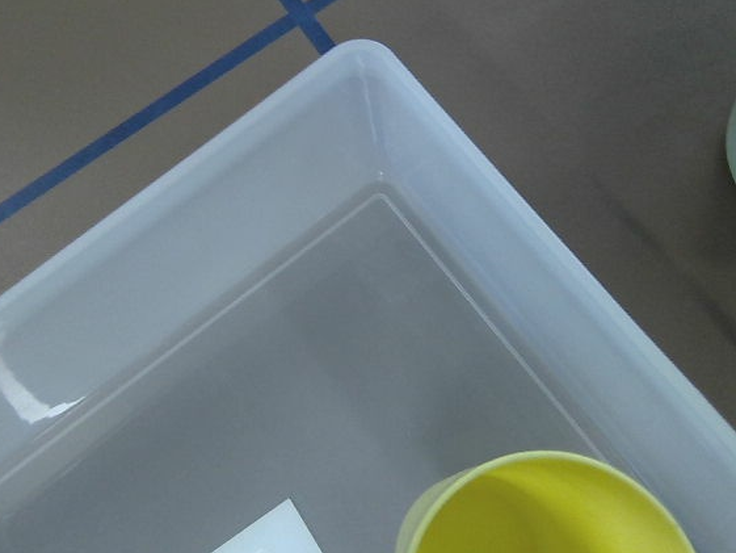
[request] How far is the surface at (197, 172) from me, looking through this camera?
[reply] Depth: 206 millimetres.
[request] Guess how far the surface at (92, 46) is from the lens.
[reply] 335 millimetres or so.
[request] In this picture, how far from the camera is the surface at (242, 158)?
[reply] It's about 216 millimetres away.
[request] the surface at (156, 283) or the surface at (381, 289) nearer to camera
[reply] The surface at (156, 283), by the look of it.
